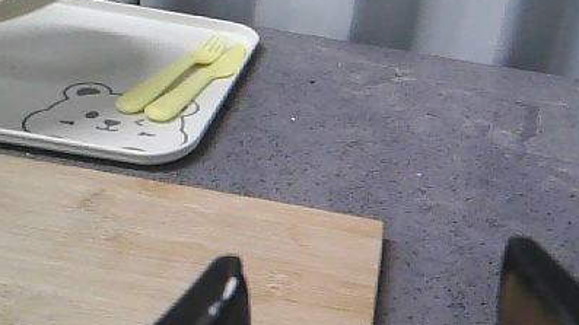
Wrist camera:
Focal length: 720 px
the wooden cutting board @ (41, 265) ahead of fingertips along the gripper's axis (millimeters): 218
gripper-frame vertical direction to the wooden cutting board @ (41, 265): down
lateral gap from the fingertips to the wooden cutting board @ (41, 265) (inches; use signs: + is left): 6.7
